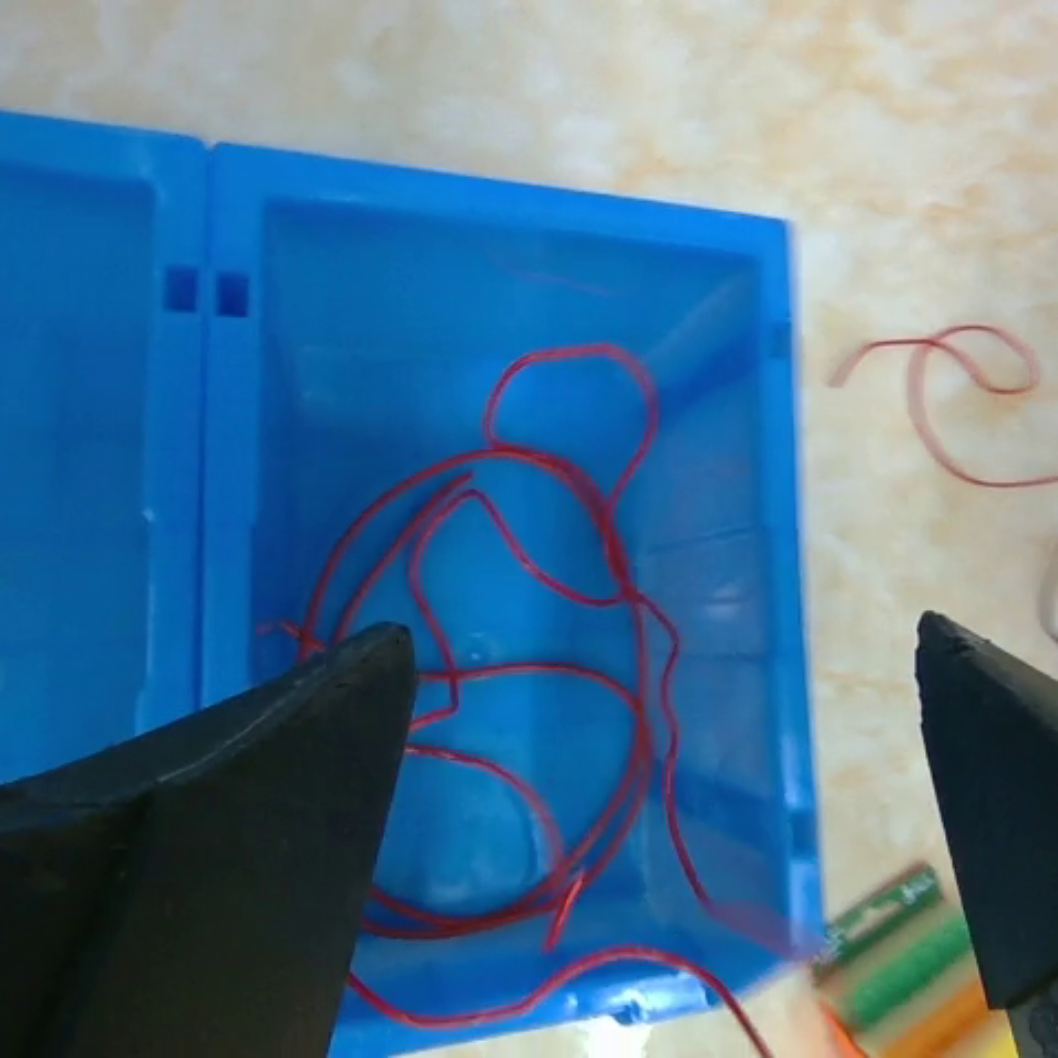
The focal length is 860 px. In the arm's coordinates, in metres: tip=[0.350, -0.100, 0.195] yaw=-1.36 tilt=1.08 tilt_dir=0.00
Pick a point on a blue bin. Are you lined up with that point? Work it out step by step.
Blue bin: pixel (67, 221)
Spot straight below the gripper: (485, 658)
Offset right in the picture ≈ -0.119 m
Offset up in the picture ≈ 0.100 m
Picture right, in the arm's axes = (cos(yaw), sin(yaw)) = (cos(-1.36), sin(-1.36)) = (0.209, -0.978)
Picture up, in the arm's axes = (-sin(yaw), cos(yaw)) = (0.978, 0.209)
Move = offset right * picture right + offset up * picture up = -0.119 * (0.209, -0.978) + 0.100 * (0.978, 0.209) = (0.073, 0.137) m
Goal = tip + move = (0.350, -0.100) + (0.073, 0.137) = (0.423, 0.037) m
Distance to move = sqrt(0.073^2 + 0.137^2) = 0.155 m
Lined up (within 0.02 m)? 0.155 >= 0.02, so no
